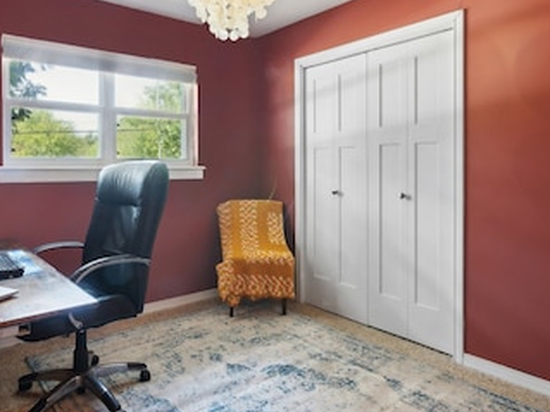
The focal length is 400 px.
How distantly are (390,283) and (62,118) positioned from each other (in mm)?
2613

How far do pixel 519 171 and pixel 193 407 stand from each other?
2.11m

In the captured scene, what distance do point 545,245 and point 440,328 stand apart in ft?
2.62

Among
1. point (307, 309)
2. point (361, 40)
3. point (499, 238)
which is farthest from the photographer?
point (307, 309)

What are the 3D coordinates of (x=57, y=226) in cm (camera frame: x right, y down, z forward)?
(-154, 14, 270)

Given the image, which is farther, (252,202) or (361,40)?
(252,202)

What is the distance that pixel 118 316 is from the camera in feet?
6.13

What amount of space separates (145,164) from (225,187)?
1.65 metres

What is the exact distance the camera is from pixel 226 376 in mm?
2319

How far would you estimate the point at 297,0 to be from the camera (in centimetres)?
299

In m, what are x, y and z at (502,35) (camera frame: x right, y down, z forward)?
(1.25, -0.97, 2.35)

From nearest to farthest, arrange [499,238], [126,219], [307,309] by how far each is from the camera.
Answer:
1. [126,219]
2. [499,238]
3. [307,309]

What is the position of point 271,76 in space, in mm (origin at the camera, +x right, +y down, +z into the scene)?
(-56, -1210, 3646)

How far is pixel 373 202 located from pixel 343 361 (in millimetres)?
1108

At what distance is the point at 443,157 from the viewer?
2.65 m

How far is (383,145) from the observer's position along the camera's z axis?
116 inches

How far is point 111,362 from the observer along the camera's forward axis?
2.37 m

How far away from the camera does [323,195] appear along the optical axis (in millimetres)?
3384

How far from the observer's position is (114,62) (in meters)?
2.83

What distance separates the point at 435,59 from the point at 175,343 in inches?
97.6

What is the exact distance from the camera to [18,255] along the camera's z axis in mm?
1929

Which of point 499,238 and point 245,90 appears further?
point 245,90

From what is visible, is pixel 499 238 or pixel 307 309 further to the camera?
pixel 307 309
